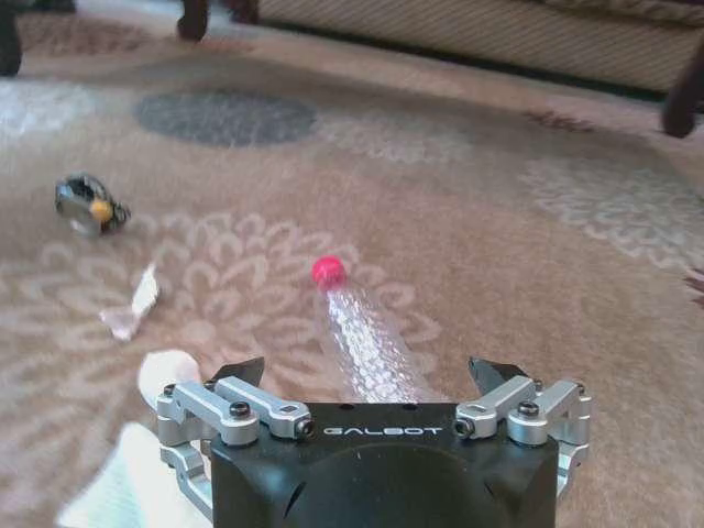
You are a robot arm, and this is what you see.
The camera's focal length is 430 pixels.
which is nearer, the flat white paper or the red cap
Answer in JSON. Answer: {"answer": "flat white paper"}
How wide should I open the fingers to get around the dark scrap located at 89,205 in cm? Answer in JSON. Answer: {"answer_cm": 7.4}
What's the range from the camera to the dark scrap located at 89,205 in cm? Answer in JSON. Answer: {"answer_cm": 44.8}
